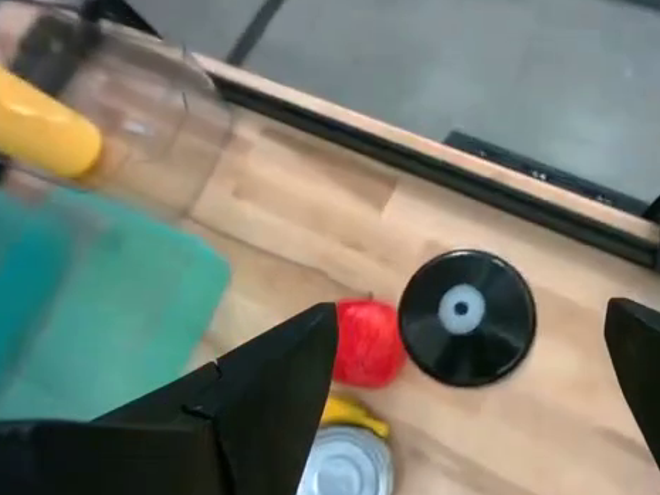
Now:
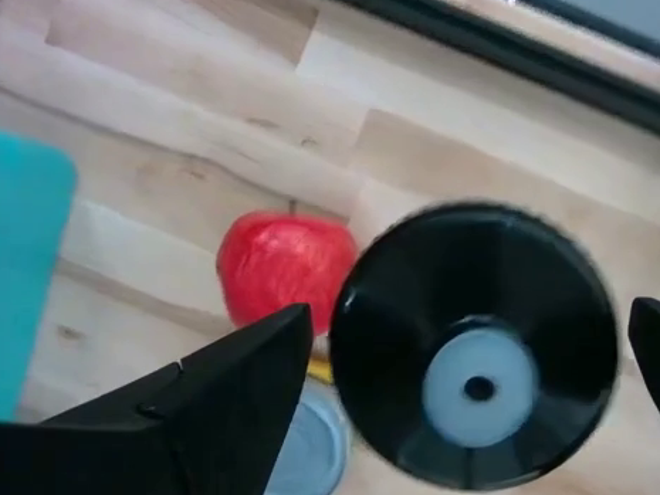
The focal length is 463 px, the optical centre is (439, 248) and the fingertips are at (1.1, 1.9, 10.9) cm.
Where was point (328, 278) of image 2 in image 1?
[390, 340]
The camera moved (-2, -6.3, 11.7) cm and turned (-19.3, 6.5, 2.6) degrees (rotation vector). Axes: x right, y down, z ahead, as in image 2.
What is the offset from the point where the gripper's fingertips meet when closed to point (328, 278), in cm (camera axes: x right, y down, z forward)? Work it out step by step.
Match in image 1: (390, 340)
Lens distortion: small
With the camera's turn undone = (390, 340) rotated by (19.3, -6.5, -2.6) degrees = (337, 186)
Parallax in y = 186 - 278 = -92 px
Pixels from centre = 186 - 248 = -62 px
Depth = (focal length * move down - pixels from centre * move ahead) / parallax = (463 * (-6.3) - (-62) * 11.7) / (-92) = (-2916.9 - (-725.4)) / (-92) = -2191.5 / (-92) = 23.8 cm
Right of the camera = (x - centre x) * depth / focal length = (328 - 439) * 23.8 / 463 = -5.7 cm
Down from the camera = (y - centre y) * depth / focal length = (278 - 248) * 23.8 / 463 = 1.5 cm
From the fingertips = (right, down, depth) - fingertips = (-5.7, 1.5, 23.8) - (1.1, 1.9, 10.9) = (-6.8, -0.4, 12.9) cm
Is that point where the fingertips would close? no
